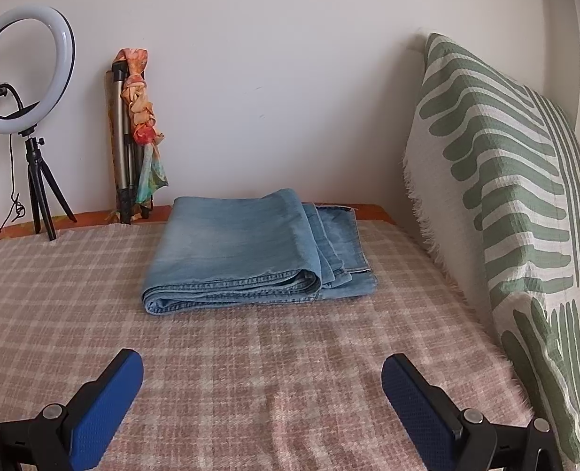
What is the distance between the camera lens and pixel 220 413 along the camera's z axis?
230 mm

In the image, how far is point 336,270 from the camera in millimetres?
392

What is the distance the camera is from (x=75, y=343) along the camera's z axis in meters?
0.264

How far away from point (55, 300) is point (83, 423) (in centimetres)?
39.0

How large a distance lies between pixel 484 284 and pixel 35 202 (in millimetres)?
864

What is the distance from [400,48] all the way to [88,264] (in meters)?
0.748

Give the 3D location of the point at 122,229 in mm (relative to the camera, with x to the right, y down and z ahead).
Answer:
(-317, -19, 493)

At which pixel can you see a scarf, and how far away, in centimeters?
[135,130], 44.4 centimeters

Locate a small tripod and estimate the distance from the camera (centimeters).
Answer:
(33, 153), 38.7 centimeters

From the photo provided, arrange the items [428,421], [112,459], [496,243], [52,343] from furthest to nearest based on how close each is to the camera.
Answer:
[496,243]
[52,343]
[112,459]
[428,421]

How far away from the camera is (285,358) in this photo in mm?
298

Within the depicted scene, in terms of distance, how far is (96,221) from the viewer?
1.690 feet

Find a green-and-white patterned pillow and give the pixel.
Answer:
(514,205)

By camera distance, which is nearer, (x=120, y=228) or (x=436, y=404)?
(x=436, y=404)

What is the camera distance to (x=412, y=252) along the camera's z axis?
1.725 ft

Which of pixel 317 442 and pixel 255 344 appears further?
pixel 255 344

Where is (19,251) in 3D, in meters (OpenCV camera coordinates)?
(-0.545, 0.013, 0.398)

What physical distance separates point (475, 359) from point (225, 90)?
0.613 m

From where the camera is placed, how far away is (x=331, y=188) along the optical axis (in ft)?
2.219

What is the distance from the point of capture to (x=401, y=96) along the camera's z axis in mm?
580
